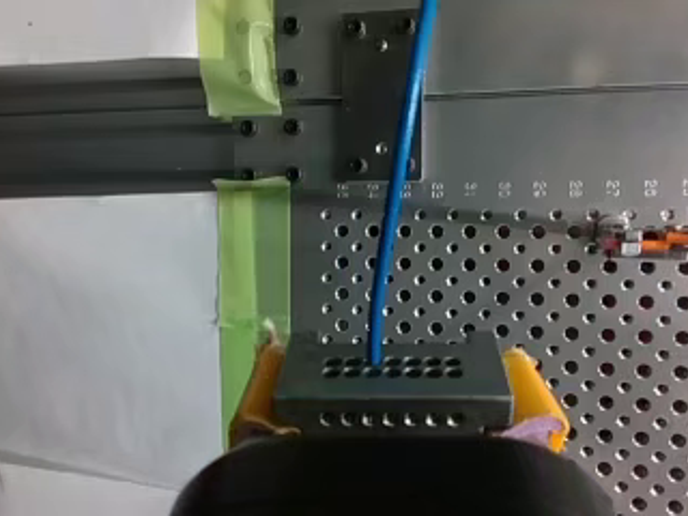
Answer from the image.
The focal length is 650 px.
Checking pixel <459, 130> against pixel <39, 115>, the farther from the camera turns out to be pixel <39, 115>.
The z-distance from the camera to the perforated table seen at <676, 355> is 14.1 inches.
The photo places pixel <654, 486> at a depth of 14.6 inches.
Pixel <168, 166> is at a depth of 17.4 inches.
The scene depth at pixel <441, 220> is 15.4 inches.
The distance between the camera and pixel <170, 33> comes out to 16.6 inches.
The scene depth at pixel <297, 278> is 16.5 inches.
